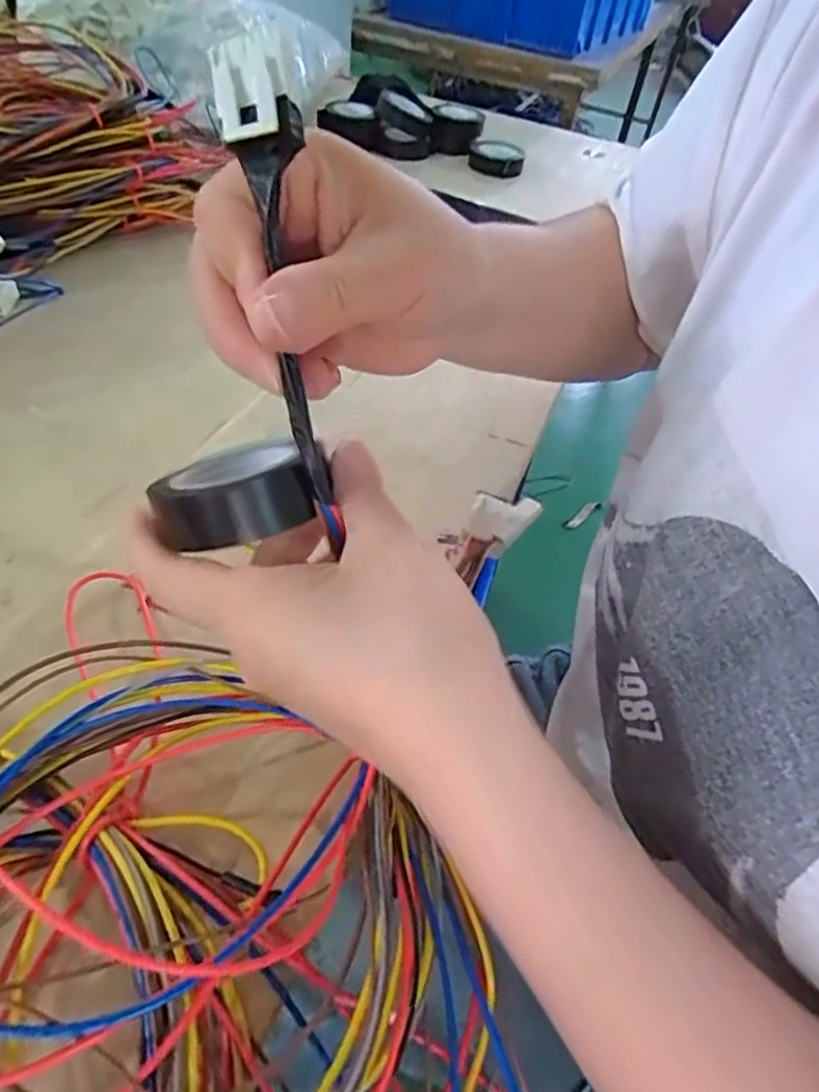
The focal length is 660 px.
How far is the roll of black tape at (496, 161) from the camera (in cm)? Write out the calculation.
Edges: (468, 158), (524, 158)
Actual size ~ 6.3 cm
Size in the image = 524 - 468 = 56 px
Depth = focal length * actual size / size in the image = 660 * 6.3 / 56 = 74.2 cm
